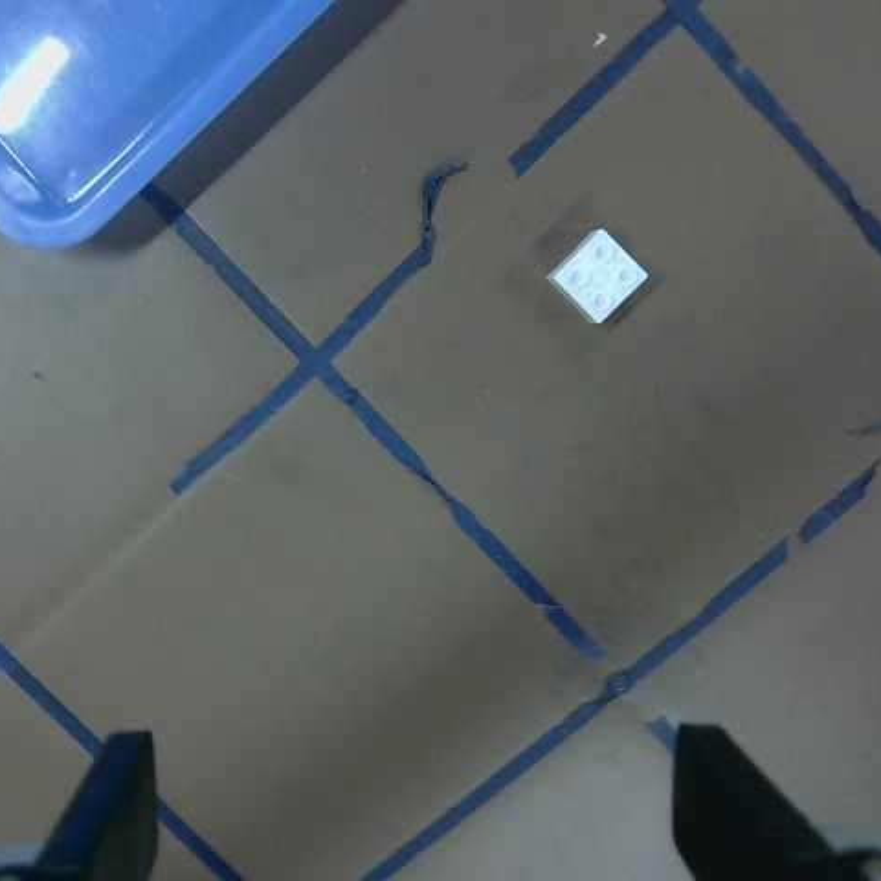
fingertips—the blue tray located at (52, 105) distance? 374 millimetres
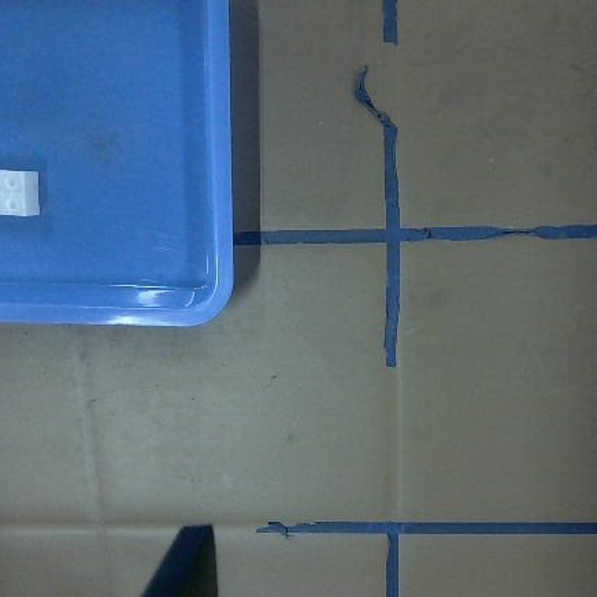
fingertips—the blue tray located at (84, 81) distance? 427 millimetres
